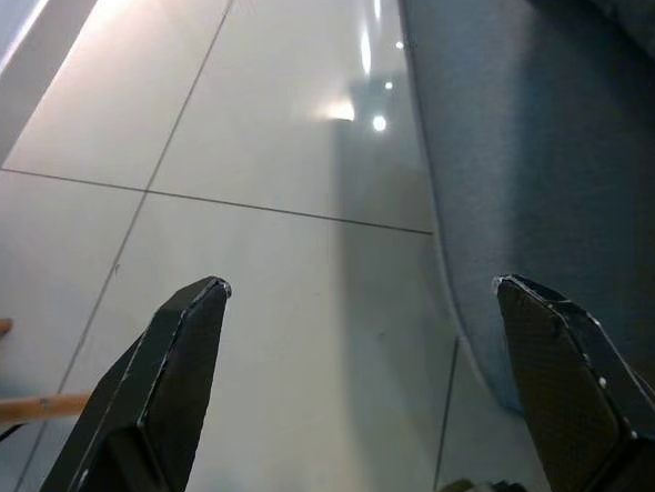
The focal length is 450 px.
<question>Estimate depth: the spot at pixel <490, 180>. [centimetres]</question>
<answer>~27.7 centimetres</answer>
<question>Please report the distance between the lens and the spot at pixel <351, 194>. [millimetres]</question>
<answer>~766 millimetres</answer>
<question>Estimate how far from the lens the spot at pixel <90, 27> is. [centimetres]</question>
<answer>~107.9 centimetres</answer>
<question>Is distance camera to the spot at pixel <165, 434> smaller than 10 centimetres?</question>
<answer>yes</answer>
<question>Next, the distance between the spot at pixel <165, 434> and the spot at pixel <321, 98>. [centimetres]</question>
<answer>~83.4 centimetres</answer>
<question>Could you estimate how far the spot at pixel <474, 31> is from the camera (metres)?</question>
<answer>~0.326 metres</answer>
